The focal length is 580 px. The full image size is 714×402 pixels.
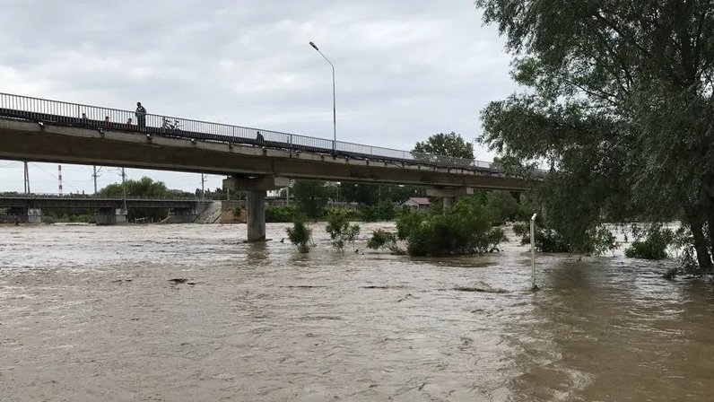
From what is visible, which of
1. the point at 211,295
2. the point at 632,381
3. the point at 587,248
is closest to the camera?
the point at 632,381

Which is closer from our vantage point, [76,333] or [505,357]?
[505,357]

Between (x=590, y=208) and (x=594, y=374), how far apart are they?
11135 millimetres

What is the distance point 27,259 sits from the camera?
91.5 ft

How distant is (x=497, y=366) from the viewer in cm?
732

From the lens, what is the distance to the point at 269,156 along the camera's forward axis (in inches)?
1654

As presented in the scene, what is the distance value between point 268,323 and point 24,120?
2372 centimetres

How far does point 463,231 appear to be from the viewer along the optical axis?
2773 cm

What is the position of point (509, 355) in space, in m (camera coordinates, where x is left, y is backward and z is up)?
(-2.06, -7.87, -2.09)

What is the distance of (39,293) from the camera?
15.2 metres

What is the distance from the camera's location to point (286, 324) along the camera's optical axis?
10383mm

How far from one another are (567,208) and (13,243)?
4184 centimetres

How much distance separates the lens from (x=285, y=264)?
23812 mm

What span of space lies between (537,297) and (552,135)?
17.9ft

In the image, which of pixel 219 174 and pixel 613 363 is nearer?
pixel 613 363

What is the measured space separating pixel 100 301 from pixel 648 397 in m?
11.8

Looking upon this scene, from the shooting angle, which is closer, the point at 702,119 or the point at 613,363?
the point at 613,363

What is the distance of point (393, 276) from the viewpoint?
18516 millimetres

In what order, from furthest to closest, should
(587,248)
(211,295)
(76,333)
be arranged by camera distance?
(587,248), (211,295), (76,333)

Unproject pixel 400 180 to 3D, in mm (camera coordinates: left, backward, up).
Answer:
(-4285, -57281, 1988)

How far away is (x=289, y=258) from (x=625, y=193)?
602 inches

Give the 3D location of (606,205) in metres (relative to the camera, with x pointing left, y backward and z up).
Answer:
(-6.93, -16.12, -0.11)

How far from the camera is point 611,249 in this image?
87.4 ft
